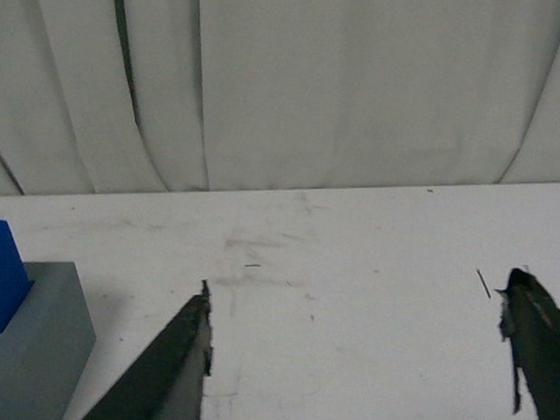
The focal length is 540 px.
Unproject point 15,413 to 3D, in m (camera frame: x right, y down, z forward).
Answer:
(-0.166, 0.128, 0.349)

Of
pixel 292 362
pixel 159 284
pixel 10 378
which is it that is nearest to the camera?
pixel 10 378

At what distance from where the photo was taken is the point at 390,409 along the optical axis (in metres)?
0.38

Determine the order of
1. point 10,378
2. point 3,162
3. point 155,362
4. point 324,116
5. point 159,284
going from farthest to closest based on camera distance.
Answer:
point 3,162 > point 324,116 > point 159,284 > point 10,378 > point 155,362

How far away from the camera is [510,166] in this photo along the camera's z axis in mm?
603

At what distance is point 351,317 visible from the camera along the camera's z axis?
0.45 meters

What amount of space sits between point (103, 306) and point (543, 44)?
1.569 feet

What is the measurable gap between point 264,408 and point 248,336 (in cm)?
6.9

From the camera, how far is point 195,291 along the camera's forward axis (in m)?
0.49

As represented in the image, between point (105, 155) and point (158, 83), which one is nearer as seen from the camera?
point (158, 83)

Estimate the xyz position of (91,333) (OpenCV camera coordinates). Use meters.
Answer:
(-0.147, 0.096, 0.430)

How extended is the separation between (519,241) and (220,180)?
1.045 ft

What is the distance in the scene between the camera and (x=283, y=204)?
23.42 inches

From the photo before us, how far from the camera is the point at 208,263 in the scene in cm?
51.8

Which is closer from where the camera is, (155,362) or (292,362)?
(155,362)

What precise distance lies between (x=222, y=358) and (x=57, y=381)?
11.6cm

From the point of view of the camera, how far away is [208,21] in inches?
18.66

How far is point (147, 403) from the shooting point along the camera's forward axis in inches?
2.90

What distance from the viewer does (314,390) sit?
392 millimetres

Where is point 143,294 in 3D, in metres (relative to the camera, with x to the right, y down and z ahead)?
(-0.121, 0.074, 0.486)

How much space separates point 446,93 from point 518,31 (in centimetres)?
8.7

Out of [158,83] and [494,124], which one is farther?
[494,124]

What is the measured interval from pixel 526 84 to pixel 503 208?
0.438 feet
